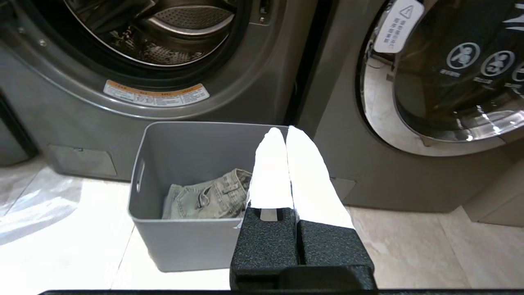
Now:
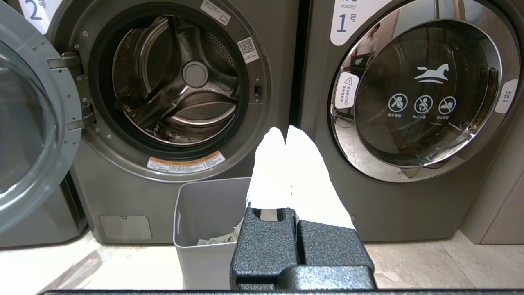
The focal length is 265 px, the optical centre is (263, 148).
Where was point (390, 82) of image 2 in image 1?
[465, 23]
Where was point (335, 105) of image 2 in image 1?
[375, 47]
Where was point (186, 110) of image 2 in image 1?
[169, 12]
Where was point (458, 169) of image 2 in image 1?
[495, 149]
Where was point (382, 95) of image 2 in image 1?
[444, 40]
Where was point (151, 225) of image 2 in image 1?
[114, 161]
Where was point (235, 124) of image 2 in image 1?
[227, 51]
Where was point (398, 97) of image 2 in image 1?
[467, 48]
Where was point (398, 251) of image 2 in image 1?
[391, 220]
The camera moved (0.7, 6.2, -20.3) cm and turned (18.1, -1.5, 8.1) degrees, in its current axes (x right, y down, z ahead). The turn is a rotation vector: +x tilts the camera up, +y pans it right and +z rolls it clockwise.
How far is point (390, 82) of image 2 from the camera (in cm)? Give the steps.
Same point in image 1: (465, 23)
Lens distortion: small
With the camera's turn undone = (465, 23) rotated by (-18.1, 1.5, -8.1) degrees = (442, 89)
Shift in x = 442 - 390 = 52 px
Pixels from centre = 442 - 263 = 179 px
Depth = (focal length × move right - pixels from centre × move ahead) / shift = (265 × 0.7 - 179 × (-20.3)) / 52 = (185.5 - (-3633.7)) / 52 = 3819.2 / 52 = 73.4 cm
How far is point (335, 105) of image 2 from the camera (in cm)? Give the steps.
Same point in image 1: (375, 47)
Lens distortion: small
With the camera's turn undone = (375, 47) rotated by (-18.1, 1.5, -8.1) degrees = (366, 120)
Shift in x = 366 - 335 = 31 px
Pixels from centre = 366 - 263 = 103 px
Depth = (focal length × move right - pixels from centre × move ahead) / shift = (265 × 0.7 - 103 × (-20.3)) / 31 = (185.5 - (-2090.9)) / 31 = 2276.4 / 31 = 73.4 cm
